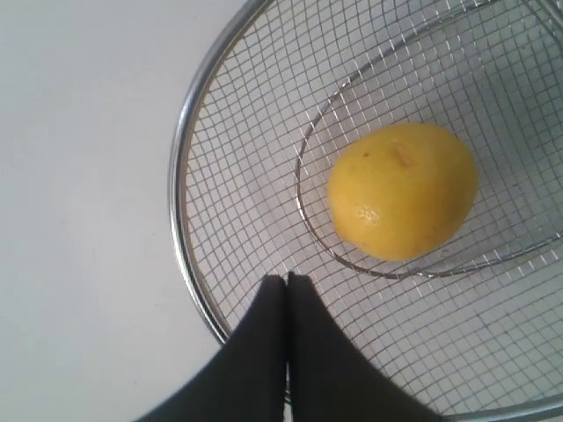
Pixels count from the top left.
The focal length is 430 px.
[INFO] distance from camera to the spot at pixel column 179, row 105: 22.4cm
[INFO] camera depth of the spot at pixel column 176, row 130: 15.7cm
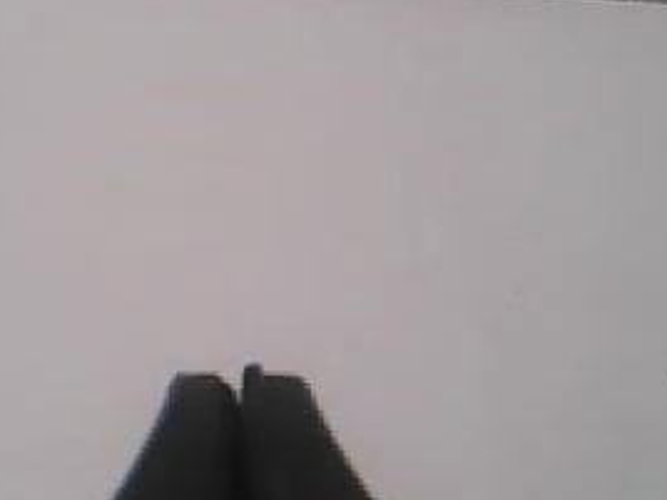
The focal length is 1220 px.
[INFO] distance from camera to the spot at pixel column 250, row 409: 11.3cm
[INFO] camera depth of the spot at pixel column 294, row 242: 48.5cm
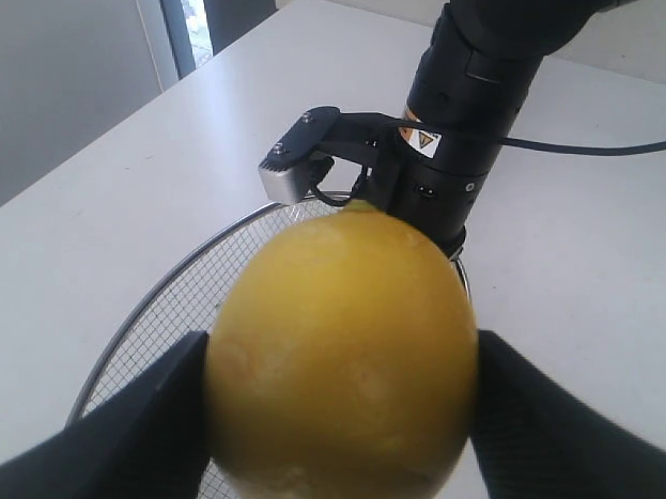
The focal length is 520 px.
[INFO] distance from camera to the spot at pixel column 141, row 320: 37.3cm
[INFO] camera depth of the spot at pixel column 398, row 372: 8.8cm
